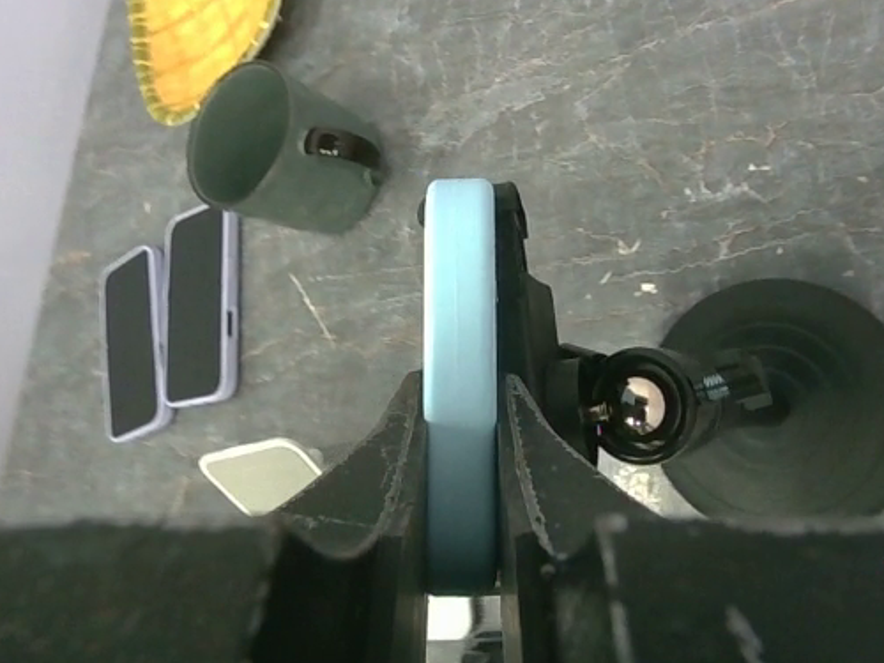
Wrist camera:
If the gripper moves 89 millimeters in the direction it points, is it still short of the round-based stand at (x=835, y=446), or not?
nope
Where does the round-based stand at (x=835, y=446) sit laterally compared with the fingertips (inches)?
5.8 inches right
